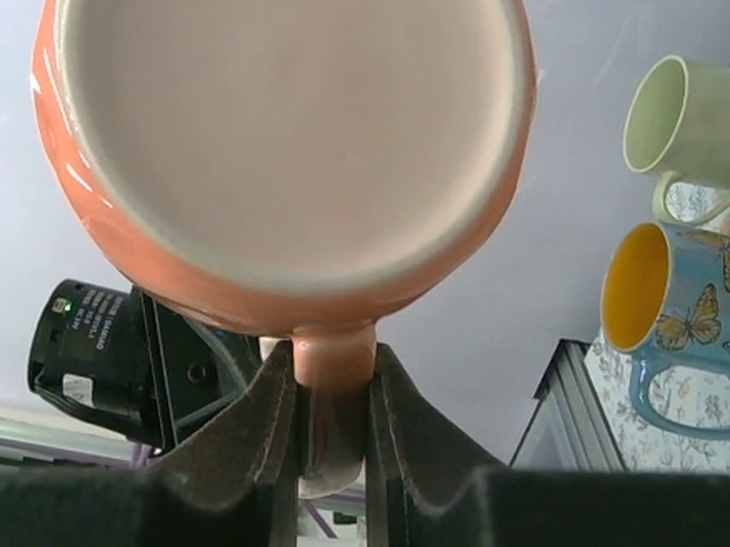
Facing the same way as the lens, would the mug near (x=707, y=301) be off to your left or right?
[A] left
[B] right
[B] right
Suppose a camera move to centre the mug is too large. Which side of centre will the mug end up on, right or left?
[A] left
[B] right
[A] left
